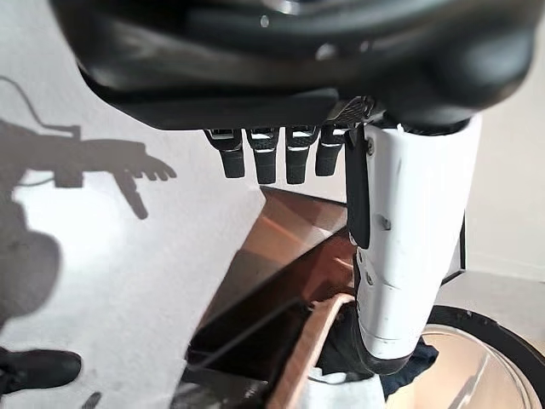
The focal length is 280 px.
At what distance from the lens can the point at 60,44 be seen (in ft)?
1.48

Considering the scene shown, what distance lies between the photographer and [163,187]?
1.820ft

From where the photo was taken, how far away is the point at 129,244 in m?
0.53

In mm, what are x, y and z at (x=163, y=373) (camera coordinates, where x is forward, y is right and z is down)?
(591, -251, 374)

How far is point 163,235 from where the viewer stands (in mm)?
563

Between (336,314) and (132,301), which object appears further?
(132,301)

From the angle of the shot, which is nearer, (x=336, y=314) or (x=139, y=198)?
(x=336, y=314)

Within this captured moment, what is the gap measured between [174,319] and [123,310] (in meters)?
0.10

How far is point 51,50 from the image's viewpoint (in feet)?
1.47

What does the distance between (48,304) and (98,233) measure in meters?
0.14

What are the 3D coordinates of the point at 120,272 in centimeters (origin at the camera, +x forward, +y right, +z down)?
(52.8, -30.6, 13.9)

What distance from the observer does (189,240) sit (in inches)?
23.36

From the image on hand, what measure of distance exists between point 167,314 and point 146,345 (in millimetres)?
70

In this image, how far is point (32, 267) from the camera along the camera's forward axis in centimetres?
46.1

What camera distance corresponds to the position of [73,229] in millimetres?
486

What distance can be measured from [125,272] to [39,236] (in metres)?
0.15

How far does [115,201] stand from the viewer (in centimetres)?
51.3

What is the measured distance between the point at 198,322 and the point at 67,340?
23.8 cm

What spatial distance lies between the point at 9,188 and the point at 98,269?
0.19 m

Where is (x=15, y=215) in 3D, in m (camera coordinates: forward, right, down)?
(0.444, -0.427, 0.025)
